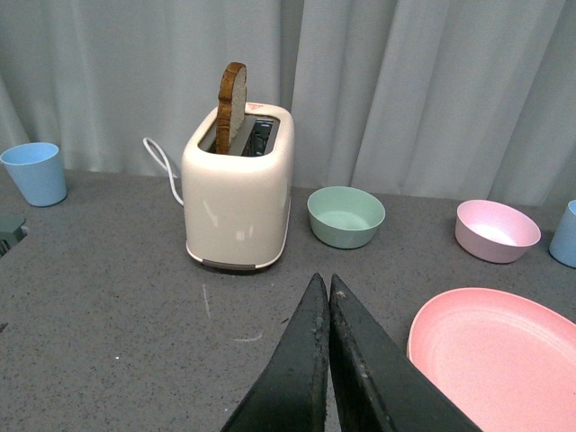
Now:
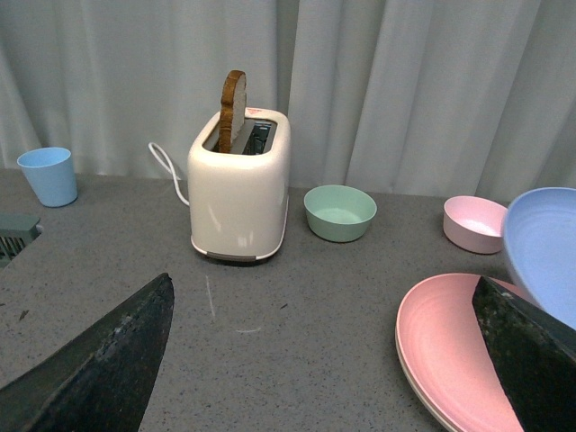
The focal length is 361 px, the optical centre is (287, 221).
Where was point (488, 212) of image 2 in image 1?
[503, 218]
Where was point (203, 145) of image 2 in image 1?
[199, 145]
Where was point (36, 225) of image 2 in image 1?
[21, 226]
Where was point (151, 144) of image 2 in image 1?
[146, 139]
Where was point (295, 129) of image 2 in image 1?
[299, 126]
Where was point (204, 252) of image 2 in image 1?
[200, 259]
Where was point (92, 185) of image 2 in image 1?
[82, 183]
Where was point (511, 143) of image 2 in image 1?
[529, 143]
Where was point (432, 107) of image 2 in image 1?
[446, 104]
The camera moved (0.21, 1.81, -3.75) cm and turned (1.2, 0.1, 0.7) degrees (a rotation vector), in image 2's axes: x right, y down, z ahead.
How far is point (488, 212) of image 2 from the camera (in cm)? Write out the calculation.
Match in image 1: (503, 218)
Lens distortion: small
Without the rotation = (503, 218) rotated by (-1.2, -0.1, -0.7) degrees = (502, 223)
Disparity in x = 502 - 488 = 14 px
Pixels from centre = 502 - 287 = 215 px
Depth = (focal length * move right - pixels from centre * move ahead) / disparity = (361 * 0.21 - 215 * (-3.75)) / 14 = (75.81 - (-806.25)) / 14 = 882.06 / 14 = 63.0 cm
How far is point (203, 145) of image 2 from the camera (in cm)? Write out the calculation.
Match in image 1: (199, 145)
Lens distortion: small
Without the rotation = (199, 145) rotated by (-1.2, -0.1, -0.7) degrees = (198, 154)
Disparity in y = 154 - 145 = 9 px, too small to triangulate
Depth by eye ~ 46.2 cm
